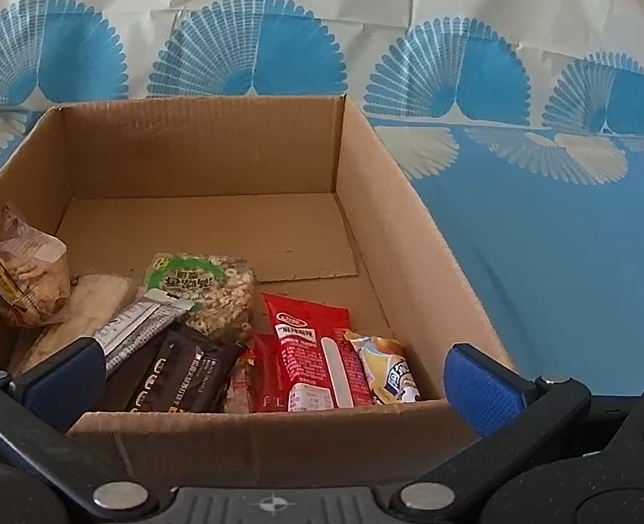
### For this image, determine the depth of the spot at pixel (73, 360).
~4.3in

### For this image, determine the depth of the spot at pixel (369, 419).
~6.9in

### For this image, determine the depth of the spot at pixel (400, 248).
~13.3in

### For this image, determine the depth of the spot at pixel (532, 449).
~2.8in

### For this image, determine the depth of the spot at pixel (402, 399).
~11.2in

